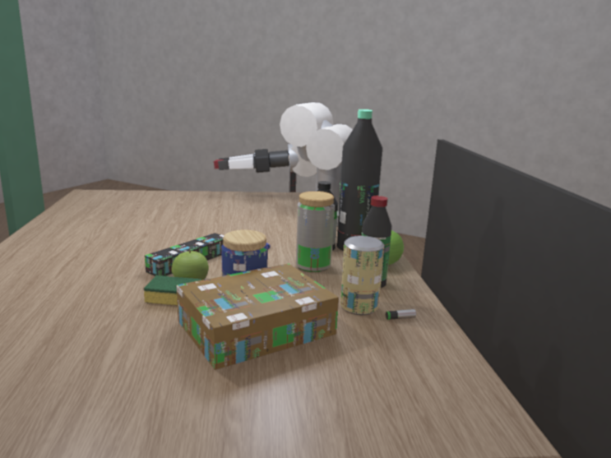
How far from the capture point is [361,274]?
82.8 cm

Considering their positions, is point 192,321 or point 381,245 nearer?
point 192,321

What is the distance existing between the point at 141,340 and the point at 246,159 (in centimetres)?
78.6

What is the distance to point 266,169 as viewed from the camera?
4.693ft

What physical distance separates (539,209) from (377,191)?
34.0cm

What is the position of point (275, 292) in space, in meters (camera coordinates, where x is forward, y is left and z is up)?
(0.778, 0.046, -0.098)

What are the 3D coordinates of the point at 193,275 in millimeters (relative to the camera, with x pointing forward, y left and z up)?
(909, 202, -85)

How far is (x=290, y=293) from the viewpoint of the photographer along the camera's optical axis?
0.777 meters

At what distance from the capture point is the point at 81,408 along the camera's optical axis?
23.75 inches

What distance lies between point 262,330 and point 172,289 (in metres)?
0.223

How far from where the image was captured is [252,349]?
711 mm

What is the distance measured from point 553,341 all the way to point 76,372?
0.873 m

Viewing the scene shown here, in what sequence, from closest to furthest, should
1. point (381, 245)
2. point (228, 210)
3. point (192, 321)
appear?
point (192, 321) → point (381, 245) → point (228, 210)

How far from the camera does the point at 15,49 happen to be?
242.3cm

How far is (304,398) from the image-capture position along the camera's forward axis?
25.12 inches

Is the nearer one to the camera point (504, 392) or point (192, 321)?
point (504, 392)

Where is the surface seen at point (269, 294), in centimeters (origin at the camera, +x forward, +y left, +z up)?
(76.9, 5.5, -10.0)

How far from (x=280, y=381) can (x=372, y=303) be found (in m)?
0.245

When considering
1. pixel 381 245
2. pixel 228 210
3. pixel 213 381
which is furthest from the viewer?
pixel 228 210

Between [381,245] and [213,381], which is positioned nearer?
[213,381]

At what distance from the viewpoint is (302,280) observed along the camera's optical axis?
823mm

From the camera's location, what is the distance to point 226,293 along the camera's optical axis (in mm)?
766

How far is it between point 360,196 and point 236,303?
1.497 feet
